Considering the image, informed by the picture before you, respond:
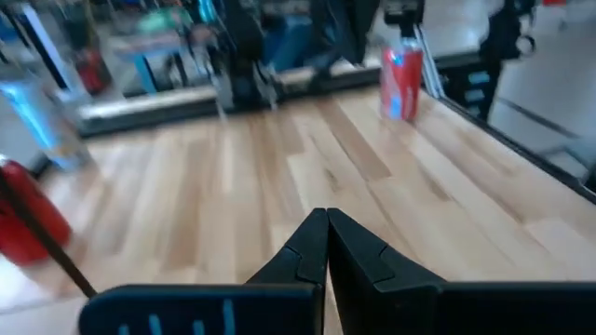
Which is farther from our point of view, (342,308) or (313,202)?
(313,202)

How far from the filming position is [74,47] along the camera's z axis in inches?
160.89

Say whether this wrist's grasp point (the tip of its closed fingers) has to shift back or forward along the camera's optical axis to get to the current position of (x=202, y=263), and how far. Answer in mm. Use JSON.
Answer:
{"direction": "forward", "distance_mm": 220}

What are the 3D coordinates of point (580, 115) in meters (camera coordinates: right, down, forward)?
(1.644, -0.320, 1.750)

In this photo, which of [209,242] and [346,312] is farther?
[209,242]

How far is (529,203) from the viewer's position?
1.142ft

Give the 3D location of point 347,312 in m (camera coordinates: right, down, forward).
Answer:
(0.012, 0.036, 0.077)

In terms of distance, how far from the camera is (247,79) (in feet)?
2.021

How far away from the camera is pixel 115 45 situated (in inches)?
56.81

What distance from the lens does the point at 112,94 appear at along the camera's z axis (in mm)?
3307

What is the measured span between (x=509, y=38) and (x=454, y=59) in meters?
0.119

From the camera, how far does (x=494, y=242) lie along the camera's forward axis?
0.310 m

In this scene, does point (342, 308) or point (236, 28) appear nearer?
point (342, 308)

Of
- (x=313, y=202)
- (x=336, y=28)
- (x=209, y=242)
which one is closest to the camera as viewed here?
(x=336, y=28)

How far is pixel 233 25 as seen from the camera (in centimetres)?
54.8

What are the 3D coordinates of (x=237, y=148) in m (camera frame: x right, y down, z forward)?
(-0.107, -0.038, 0.521)

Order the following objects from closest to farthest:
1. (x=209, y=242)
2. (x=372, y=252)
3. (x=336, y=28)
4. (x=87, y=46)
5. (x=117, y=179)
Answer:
(x=372, y=252)
(x=336, y=28)
(x=209, y=242)
(x=117, y=179)
(x=87, y=46)

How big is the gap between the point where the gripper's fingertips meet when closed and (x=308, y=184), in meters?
0.310

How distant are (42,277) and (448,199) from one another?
0.479 meters

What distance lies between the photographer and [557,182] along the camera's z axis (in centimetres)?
37.0

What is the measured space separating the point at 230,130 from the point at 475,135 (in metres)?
0.423

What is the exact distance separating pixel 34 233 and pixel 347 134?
42.3 cm

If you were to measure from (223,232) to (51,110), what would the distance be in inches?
14.07

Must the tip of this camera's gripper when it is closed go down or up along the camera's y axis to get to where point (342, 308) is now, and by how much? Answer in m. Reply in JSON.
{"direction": "down", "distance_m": 0.019}

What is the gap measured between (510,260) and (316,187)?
23.0 centimetres

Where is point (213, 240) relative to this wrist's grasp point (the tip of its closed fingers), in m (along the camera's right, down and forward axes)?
(-0.112, 0.064, 0.246)

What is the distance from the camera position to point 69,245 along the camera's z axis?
14.71 inches
